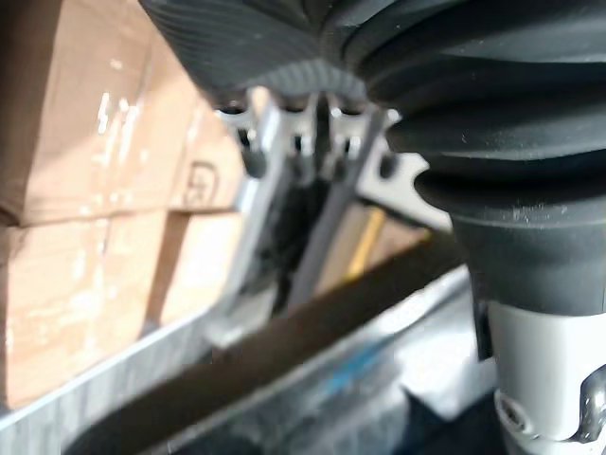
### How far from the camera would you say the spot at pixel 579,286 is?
2.5 inches

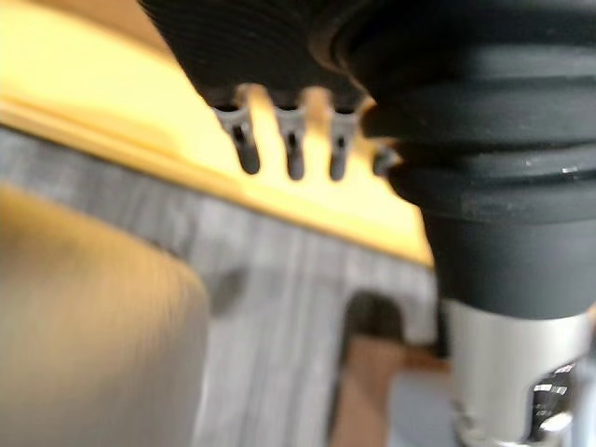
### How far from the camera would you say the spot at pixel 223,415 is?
19.5 inches

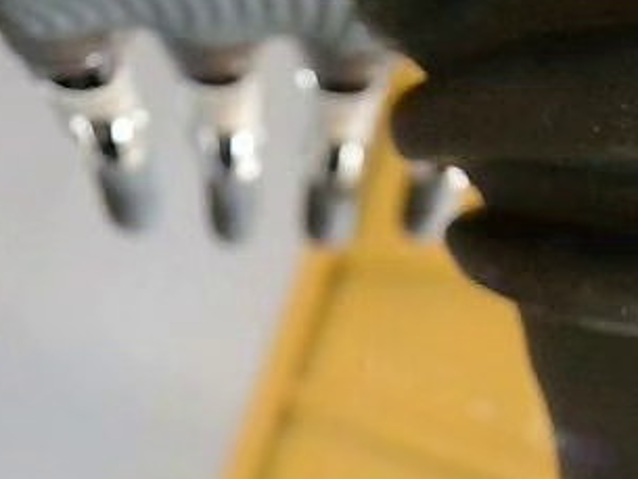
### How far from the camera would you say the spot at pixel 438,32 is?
3.0 inches

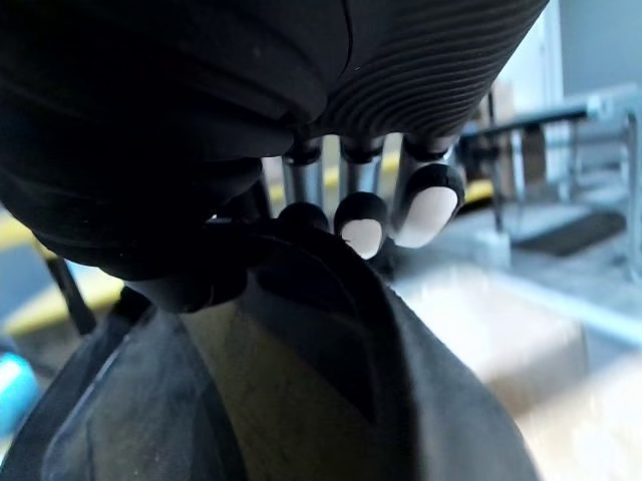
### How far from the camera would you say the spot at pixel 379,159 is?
4.9 inches

